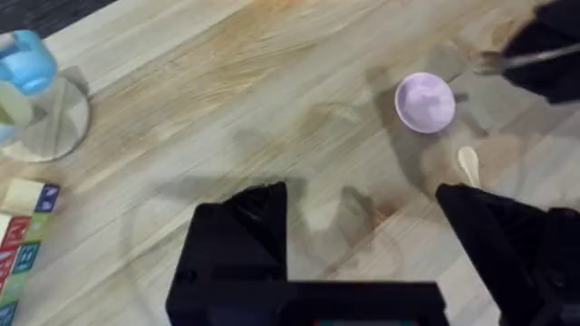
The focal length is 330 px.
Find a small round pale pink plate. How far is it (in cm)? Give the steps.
Position in the image: (423, 95)
Edges: (403, 80), (447, 125)
Apparent size = √((447 − 403)² + (125 − 80)²) = 63 px
True size ≈ 9.5 cm
Depth = focal length × true size ÷ apparent size = 330 × 9.5 ÷ 63 = 49.8 cm
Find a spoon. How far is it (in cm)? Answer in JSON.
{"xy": [468, 158], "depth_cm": 50.3}
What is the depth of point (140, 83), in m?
0.491
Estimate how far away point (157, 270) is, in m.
0.444
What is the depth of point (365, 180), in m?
0.487
